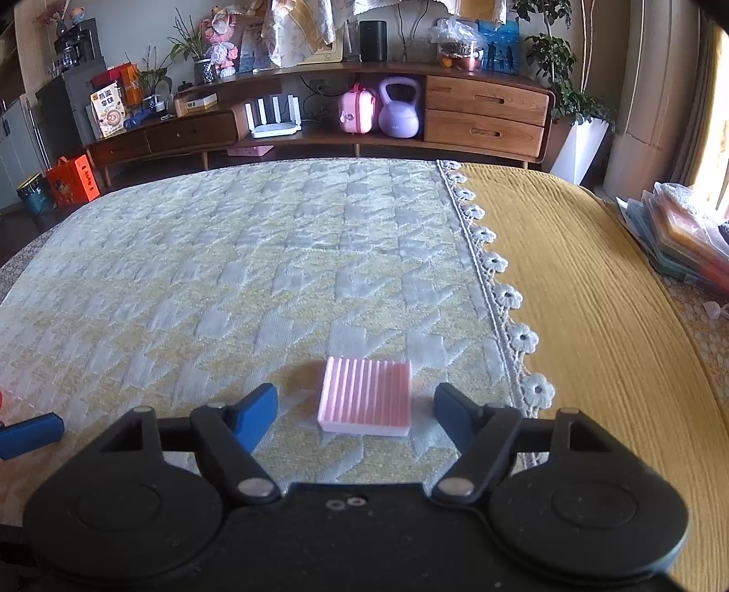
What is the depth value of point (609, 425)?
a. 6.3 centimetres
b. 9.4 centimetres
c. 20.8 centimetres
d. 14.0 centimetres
d
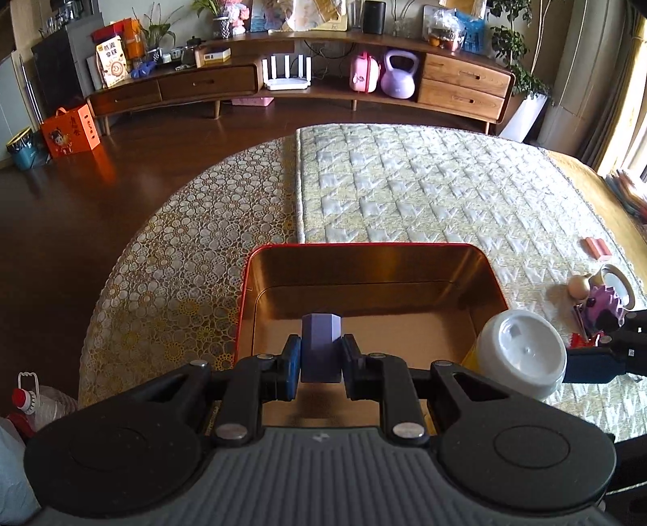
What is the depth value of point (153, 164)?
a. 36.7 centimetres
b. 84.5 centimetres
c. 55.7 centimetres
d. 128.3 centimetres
d
